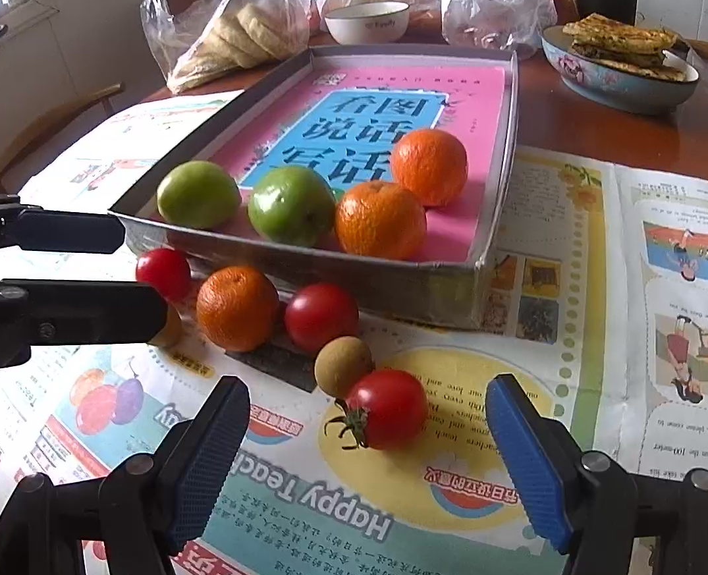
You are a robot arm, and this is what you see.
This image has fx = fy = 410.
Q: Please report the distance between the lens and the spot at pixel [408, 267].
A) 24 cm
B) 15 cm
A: B) 15 cm
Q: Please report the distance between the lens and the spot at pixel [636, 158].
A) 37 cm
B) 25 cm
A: B) 25 cm
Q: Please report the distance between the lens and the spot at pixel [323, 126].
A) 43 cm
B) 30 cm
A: B) 30 cm
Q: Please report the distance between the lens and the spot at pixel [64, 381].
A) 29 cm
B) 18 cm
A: B) 18 cm
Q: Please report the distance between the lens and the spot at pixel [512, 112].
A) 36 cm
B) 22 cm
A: B) 22 cm
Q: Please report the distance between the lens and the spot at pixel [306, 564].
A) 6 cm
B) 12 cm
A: B) 12 cm
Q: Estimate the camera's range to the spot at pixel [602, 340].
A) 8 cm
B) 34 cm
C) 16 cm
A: C) 16 cm
